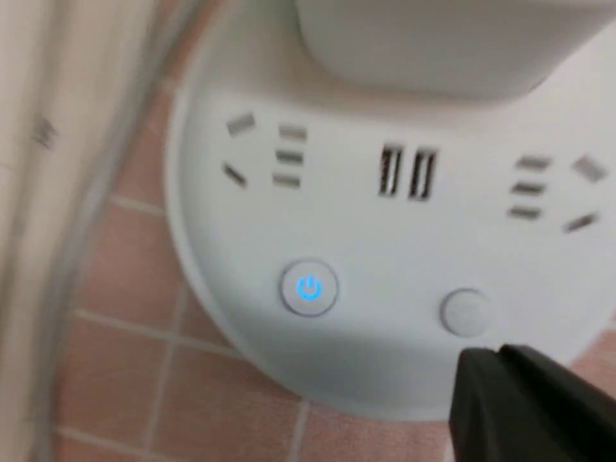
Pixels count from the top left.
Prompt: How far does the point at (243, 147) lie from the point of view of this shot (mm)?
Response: Approximately 157 millimetres.

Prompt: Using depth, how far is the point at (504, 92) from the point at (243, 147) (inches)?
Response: Approximately 2.7 inches.

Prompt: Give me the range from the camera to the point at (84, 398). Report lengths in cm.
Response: Approximately 19.0 centimetres.

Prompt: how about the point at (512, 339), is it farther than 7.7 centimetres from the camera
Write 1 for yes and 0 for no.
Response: 1

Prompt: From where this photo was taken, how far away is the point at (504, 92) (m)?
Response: Approximately 0.147 metres.

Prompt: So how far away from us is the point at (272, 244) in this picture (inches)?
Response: Approximately 6.2 inches.

